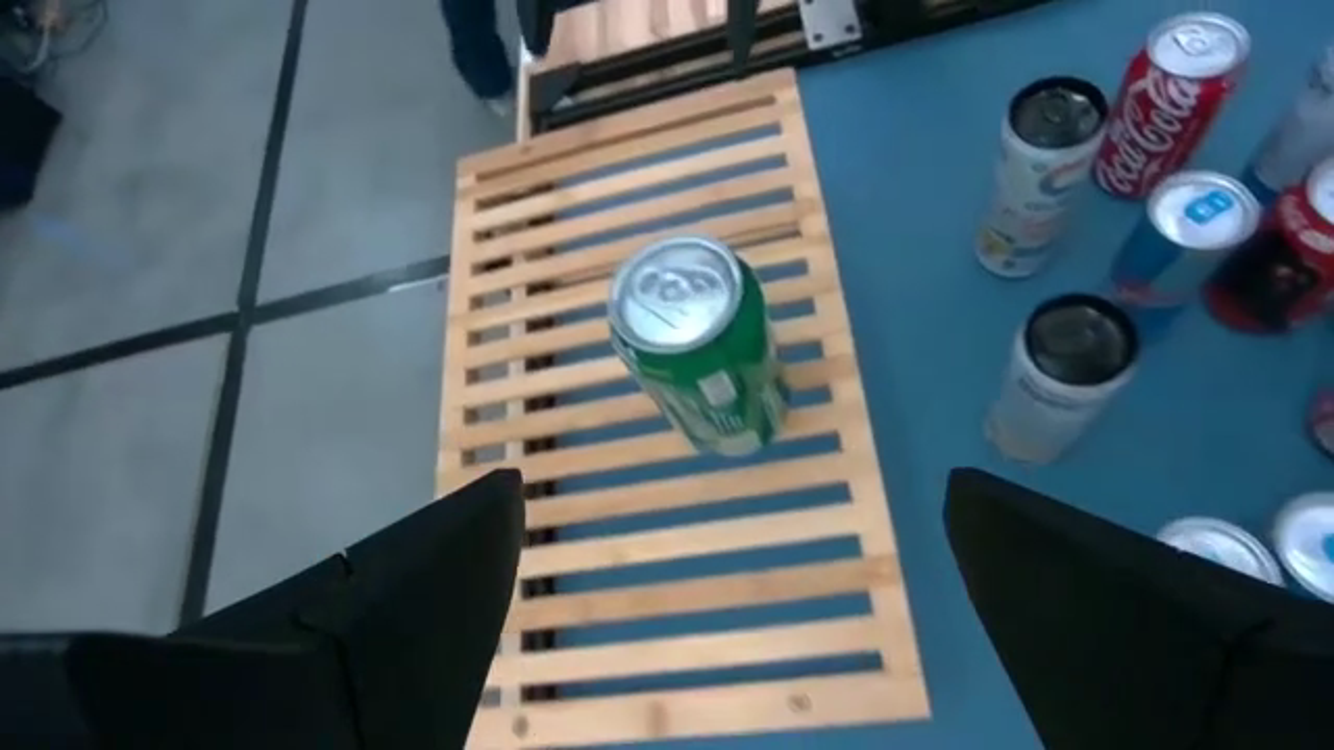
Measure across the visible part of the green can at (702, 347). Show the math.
Physical size: about 6.0 cm
Edges: (628, 367), (769, 330)
Size in pixels = sqrt((769 - 628)^2 + (367 - 330)^2) = 146 px
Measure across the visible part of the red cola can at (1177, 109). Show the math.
Physical size: about 6.4 cm
Edges: (1126, 77), (1207, 128)
Size in pixels = sqrt((1207 - 1126)^2 + (128 - 77)^2) = 96 px
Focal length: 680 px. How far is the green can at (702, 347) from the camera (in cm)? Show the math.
Distance = focal length * physical size / size in pixels = 680 * 6.0 / 146 = 27.9 cm
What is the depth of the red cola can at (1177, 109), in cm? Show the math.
Distance = focal length * physical size / size in pixels = 680 * 6.4 / 96 = 45.3 cm
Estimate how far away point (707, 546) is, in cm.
34.5
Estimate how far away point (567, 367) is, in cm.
41.1
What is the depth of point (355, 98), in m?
2.105
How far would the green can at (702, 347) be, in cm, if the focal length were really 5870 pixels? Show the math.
Distance = focal length * physical size / size in pixels = 5870 * 6.0 / 146 = 241.2 cm
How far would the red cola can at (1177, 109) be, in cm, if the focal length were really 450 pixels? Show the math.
Distance = focal length * physical size / size in pixels = 450 * 6.4 / 96 = 30.0 cm
